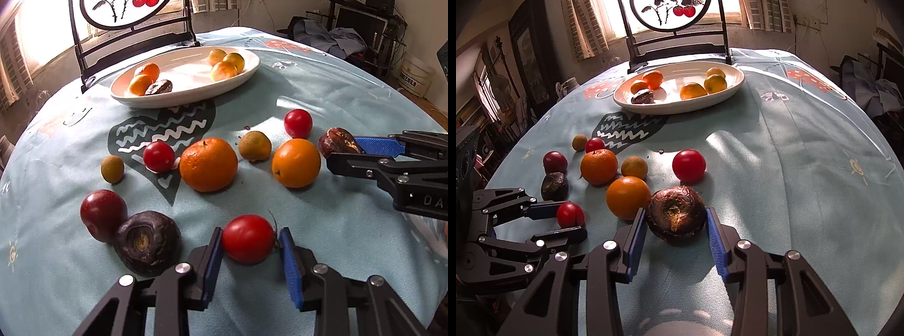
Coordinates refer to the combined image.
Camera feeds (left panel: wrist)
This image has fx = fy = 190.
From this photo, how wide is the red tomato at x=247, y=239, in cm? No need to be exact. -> 3 cm
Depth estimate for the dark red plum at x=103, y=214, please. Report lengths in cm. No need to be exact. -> 10 cm
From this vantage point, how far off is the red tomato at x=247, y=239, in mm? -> 104 mm
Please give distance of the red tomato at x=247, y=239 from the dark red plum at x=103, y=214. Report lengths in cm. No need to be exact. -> 10 cm
